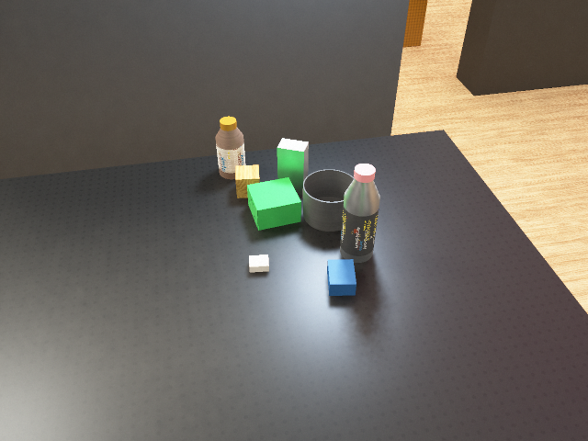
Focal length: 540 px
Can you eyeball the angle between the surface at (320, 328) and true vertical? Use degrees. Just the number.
90

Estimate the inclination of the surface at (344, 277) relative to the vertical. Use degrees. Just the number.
90

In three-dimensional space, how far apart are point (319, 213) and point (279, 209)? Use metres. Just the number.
0.067

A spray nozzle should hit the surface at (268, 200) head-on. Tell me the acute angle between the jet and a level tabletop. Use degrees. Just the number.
90

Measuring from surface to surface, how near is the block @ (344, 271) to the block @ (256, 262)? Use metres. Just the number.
0.091

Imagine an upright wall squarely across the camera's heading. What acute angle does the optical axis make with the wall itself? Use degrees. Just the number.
49

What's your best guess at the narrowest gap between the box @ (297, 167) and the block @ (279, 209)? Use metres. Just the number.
0.011

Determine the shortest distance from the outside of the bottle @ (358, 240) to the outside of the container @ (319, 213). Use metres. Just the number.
0.028

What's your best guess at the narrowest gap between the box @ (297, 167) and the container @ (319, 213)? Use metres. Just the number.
0.024

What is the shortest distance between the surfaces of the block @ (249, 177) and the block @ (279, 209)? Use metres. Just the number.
0.014

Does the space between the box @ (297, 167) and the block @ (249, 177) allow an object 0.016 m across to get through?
Yes

